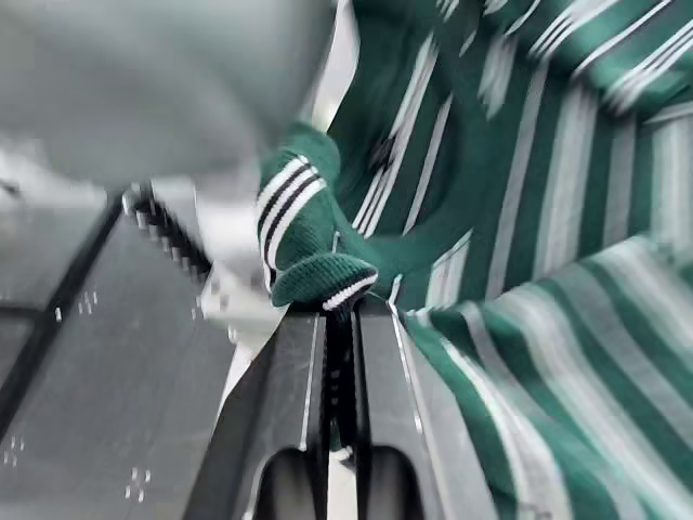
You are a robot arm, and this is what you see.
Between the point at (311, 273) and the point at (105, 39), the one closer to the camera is the point at (311, 273).
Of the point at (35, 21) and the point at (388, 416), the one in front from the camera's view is the point at (388, 416).
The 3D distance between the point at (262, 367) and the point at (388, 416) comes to 2.5 centimetres.
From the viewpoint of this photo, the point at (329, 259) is 7.5 centimetres away.
